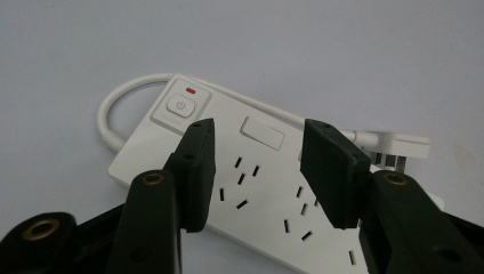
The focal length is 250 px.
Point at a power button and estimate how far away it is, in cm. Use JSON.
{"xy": [180, 105], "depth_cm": 16.9}
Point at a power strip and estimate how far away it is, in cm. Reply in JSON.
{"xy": [266, 210], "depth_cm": 15.4}
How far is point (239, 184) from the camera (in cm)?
15.8
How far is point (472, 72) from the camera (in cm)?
26.4
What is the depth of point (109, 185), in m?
0.169
